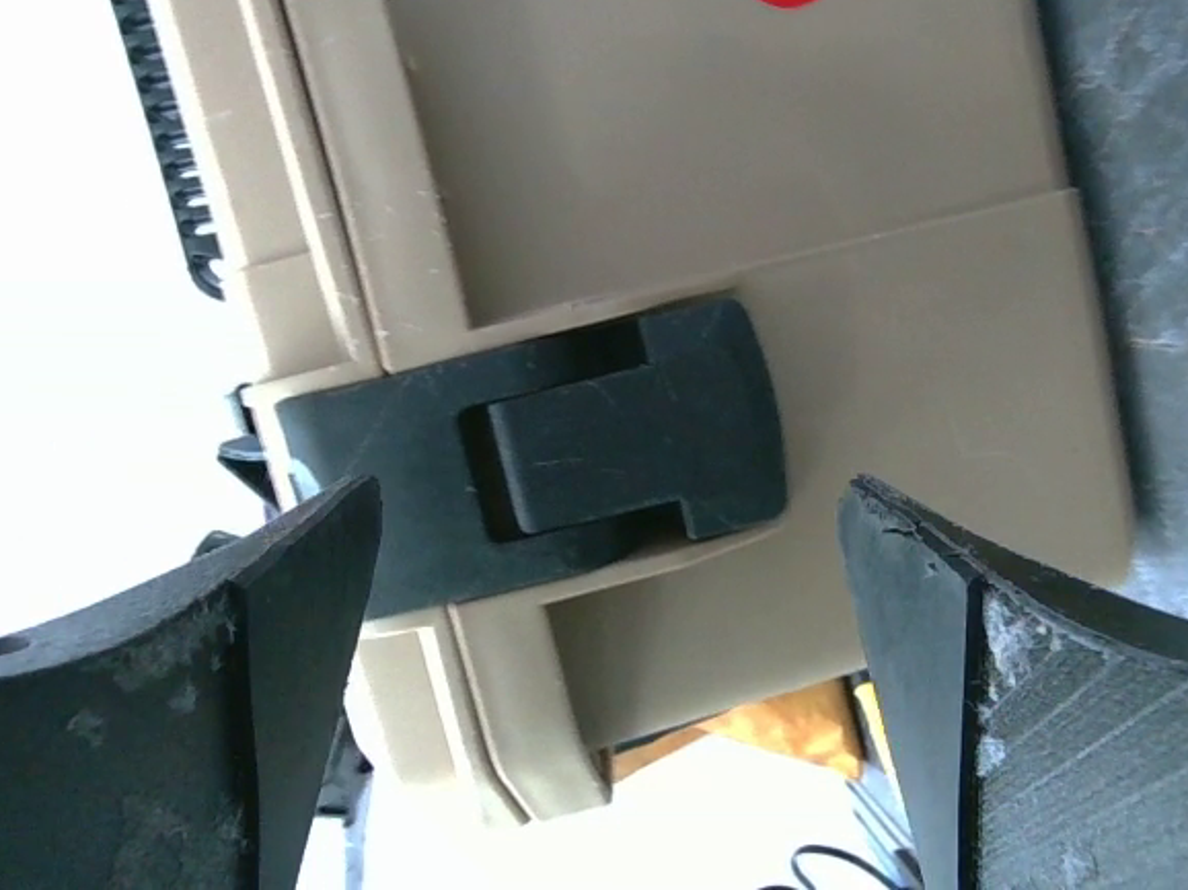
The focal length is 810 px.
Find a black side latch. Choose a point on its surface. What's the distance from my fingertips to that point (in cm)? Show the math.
Where the fingertips would meet: pixel (605, 494), depth ≈ 14.9 cm
Black side latch: pixel (531, 459), depth ≈ 16.8 cm
Ahead = object depth - fingertip depth = 16.8 - 14.9 = 1.9 cm
Right of the fingertips ≈ -1.6 cm
Down from the fingertips ≈ -0.5 cm
Total distance = √(ahead² + right² + down²) = √(1.9² + (-1.6)² + (-0.5)²) = 2.5 cm
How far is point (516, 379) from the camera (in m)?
0.17
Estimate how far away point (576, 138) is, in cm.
18.2
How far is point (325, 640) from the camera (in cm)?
12.2
